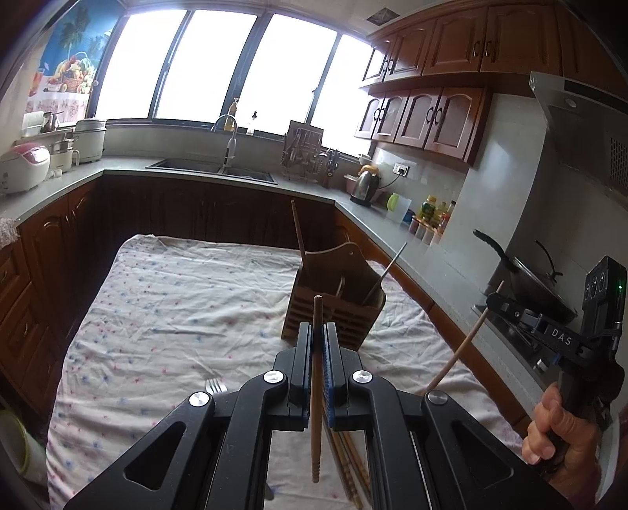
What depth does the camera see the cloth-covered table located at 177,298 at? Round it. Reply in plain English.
The camera is 44 centimeters from the cloth-covered table located at 177,298.

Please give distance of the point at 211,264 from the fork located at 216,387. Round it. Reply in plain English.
Best guess: 35 centimeters.

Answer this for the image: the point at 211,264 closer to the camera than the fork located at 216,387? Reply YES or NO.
NO.

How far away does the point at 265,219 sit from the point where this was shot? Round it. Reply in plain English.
Estimated at 142 centimeters.

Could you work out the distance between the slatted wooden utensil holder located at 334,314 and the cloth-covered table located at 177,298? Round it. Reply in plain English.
About 32 centimeters.

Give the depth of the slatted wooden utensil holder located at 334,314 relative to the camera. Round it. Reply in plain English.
It's 42 centimeters away.

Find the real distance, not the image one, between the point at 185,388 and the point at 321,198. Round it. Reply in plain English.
Estimated: 133 centimeters.

